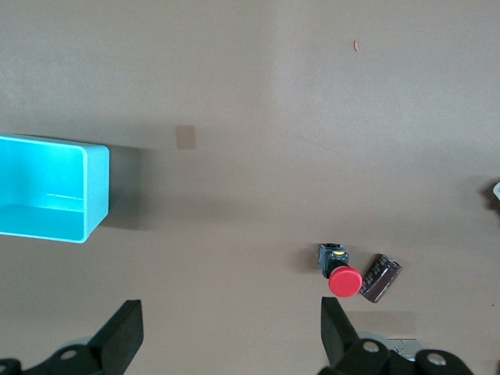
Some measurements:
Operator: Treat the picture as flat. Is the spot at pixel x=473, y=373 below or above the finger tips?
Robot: below
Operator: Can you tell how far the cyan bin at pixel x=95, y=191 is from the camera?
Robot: around 345 millimeters
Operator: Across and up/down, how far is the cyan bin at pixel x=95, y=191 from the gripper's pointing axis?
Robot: left: 170 millimeters / up: 45 millimeters
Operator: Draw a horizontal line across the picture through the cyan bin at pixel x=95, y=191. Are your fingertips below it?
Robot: yes
